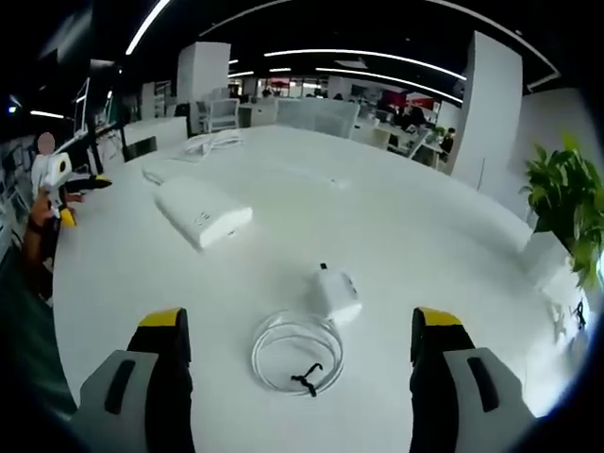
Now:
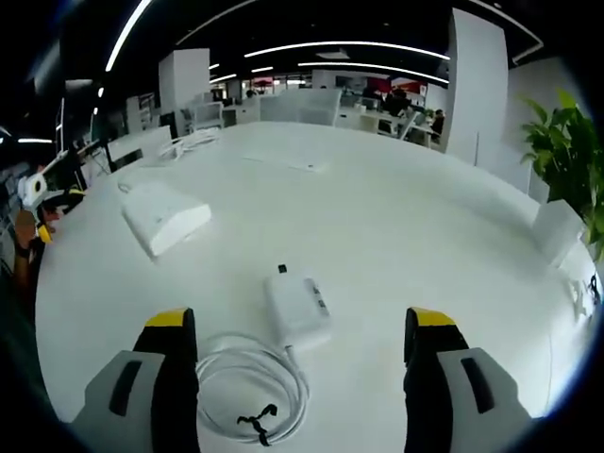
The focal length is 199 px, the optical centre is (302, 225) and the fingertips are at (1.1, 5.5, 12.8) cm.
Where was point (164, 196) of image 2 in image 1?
[206, 195]
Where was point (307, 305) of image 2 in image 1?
[344, 292]
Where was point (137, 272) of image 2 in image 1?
[182, 261]
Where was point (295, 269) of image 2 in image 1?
[333, 266]
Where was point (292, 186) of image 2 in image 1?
[319, 198]
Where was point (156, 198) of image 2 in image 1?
[197, 195]
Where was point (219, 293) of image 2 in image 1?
[267, 282]
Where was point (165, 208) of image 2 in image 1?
[210, 206]
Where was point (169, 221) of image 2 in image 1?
[218, 219]
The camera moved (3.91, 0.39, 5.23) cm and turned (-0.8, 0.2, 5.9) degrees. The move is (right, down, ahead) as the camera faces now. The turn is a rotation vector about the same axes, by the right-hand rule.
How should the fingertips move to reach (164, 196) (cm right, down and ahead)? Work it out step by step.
Match in image 1: (206, 195)
Lens distortion: too large to triangulate
Depth ≈ 23.5 cm
Right of the camera ≈ -19.8 cm
Down from the camera ≈ -4.1 cm
From the fingertips = (right, down, depth) - fingertips = (-19.8, -4.1, 23.5) - (1.1, 5.5, 12.8) = (-20.9, -9.6, 10.7) cm
Would the fingertips close on that exact spot? no
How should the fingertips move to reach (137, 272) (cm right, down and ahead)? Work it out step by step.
Match in image 1: (182, 261)
Lens distortion: too large to triangulate
Depth ≈ 16.1 cm
Right of the camera ≈ -18.4 cm
Down from the camera ≈ 5.2 cm
From the fingertips = (right, down, depth) - fingertips = (-18.4, 5.2, 16.1) - (1.1, 5.5, 12.8) = (-19.5, -0.3, 3.3) cm
Would the fingertips close on that exact spot? no
